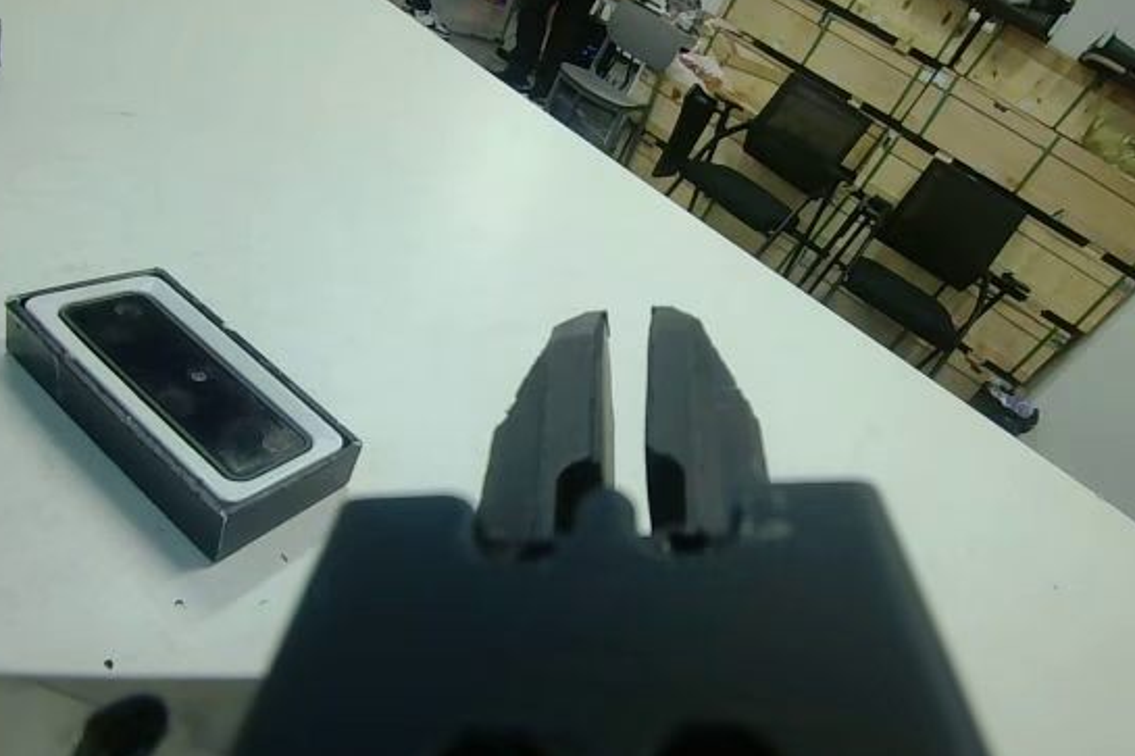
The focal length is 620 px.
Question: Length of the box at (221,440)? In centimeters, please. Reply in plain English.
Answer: In the real world, the longest dimension of the box at (221,440) is about 10.8 cm.

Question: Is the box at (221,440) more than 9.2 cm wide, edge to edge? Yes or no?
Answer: No.

